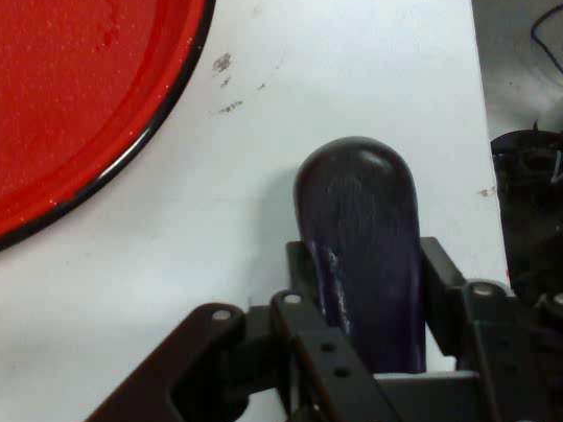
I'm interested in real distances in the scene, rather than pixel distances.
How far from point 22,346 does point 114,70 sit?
106 millimetres

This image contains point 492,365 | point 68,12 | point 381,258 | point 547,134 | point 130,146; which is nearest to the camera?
point 492,365

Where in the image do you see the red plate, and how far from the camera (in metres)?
(22, 88), 0.235 metres

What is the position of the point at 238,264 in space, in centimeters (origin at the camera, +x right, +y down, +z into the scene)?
(-1.5, 1.9, 22.3)

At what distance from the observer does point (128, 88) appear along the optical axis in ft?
0.784

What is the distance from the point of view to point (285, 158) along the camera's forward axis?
238 millimetres

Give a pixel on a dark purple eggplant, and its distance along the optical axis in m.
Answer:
(362, 243), 0.185 m

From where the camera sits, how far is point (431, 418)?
108mm

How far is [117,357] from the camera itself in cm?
21.0

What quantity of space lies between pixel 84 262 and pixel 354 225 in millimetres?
96

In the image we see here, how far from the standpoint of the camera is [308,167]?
7.83 inches

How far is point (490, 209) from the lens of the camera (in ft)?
0.789

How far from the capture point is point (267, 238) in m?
0.227

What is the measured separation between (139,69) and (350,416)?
0.180 m

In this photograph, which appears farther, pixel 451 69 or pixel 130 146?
pixel 451 69

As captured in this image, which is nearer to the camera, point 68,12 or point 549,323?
point 549,323

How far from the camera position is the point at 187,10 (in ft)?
0.723

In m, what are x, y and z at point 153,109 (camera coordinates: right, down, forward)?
(-0.044, -0.035, 0.213)

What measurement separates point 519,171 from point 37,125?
0.609m
